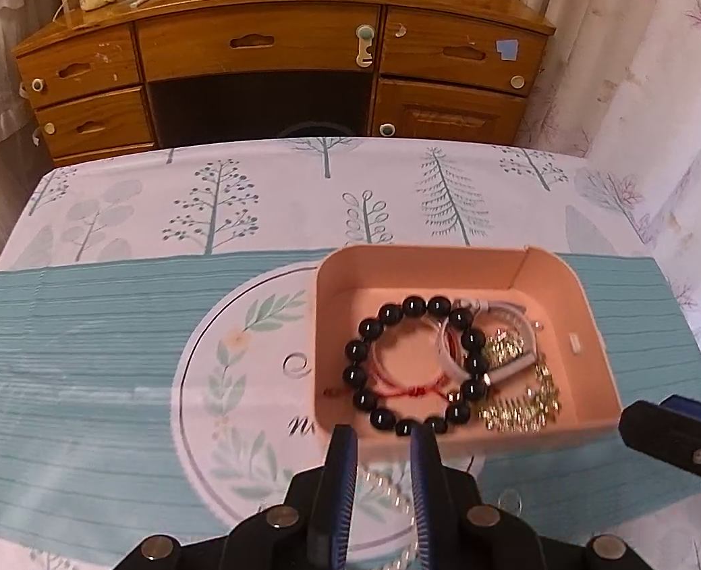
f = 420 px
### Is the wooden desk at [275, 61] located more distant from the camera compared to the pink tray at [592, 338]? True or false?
true

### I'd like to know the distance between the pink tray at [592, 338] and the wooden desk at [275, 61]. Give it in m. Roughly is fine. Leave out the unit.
0.77

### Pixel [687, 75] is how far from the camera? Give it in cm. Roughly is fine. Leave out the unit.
36

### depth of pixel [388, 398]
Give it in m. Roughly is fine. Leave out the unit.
0.25

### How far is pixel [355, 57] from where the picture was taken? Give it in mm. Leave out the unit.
745

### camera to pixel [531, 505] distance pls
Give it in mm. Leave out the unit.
207

